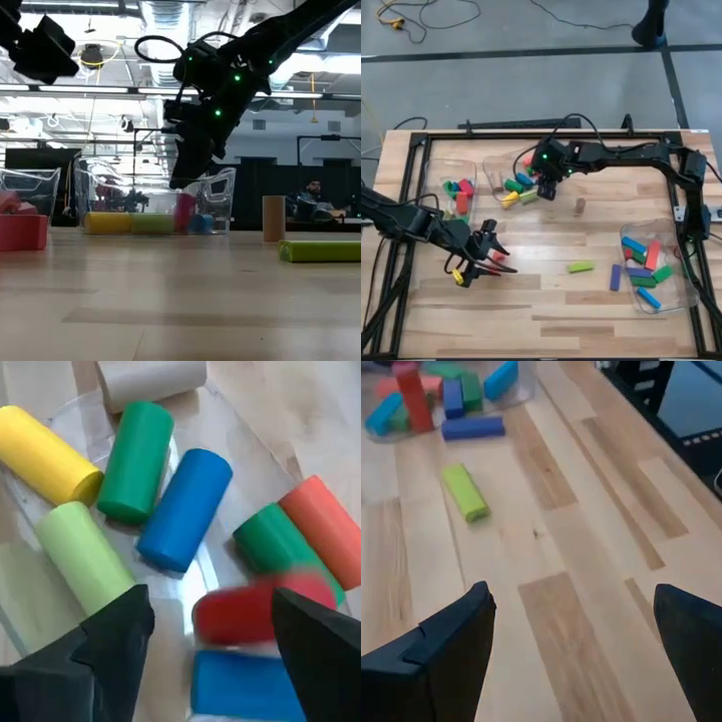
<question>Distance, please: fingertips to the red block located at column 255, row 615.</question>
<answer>Looks like 3.6 centimeters.</answer>
